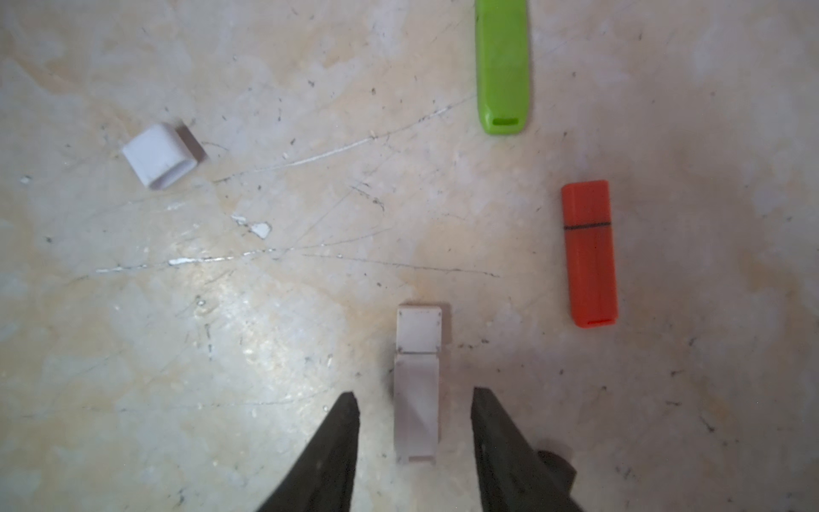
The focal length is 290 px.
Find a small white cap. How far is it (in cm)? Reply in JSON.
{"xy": [158, 153], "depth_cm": 10.6}
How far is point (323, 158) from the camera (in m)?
0.117
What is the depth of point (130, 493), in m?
0.115
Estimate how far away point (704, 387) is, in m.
0.128
